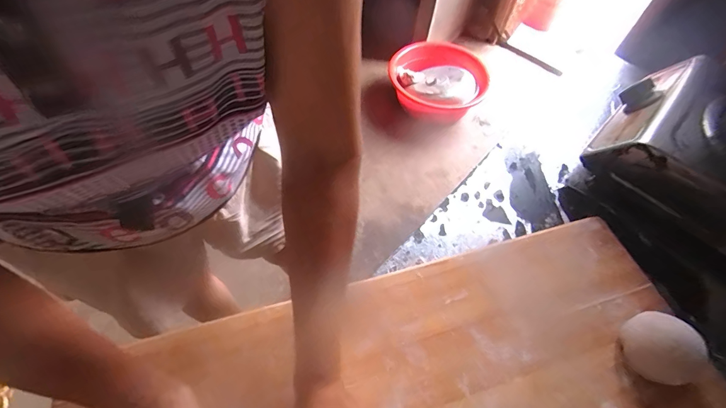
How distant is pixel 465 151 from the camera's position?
165.3 cm

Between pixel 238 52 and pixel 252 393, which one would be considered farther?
pixel 252 393

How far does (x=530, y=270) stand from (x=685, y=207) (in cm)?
23.4

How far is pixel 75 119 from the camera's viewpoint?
0.617ft

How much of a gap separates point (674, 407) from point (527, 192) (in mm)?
301

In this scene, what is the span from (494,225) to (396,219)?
0.949 m

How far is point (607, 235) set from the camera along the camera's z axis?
0.491 m

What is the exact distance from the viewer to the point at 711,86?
54.8 centimetres

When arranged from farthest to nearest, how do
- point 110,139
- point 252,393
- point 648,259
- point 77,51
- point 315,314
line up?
point 648,259
point 252,393
point 315,314
point 110,139
point 77,51

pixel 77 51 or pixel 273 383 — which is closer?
pixel 77 51

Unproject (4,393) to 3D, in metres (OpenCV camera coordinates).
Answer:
(-1.054, 0.558, 1.053)

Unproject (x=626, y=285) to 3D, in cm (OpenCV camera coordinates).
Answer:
(32.9, 10.2, 44.9)

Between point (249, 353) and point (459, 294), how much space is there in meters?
0.244

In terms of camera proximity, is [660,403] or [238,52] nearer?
[238,52]

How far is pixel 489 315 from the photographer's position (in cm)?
41.7

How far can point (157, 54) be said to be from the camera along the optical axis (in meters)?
0.184

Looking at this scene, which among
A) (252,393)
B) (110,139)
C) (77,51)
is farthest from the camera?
(252,393)

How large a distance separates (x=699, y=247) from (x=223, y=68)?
0.640 m

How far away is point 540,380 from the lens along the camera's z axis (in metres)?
0.379

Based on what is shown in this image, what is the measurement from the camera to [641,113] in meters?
0.533

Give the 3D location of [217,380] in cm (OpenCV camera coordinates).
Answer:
(-14.1, 17.2, 34.9)

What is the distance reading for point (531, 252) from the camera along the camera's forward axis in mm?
479

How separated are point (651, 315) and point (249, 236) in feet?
1.836
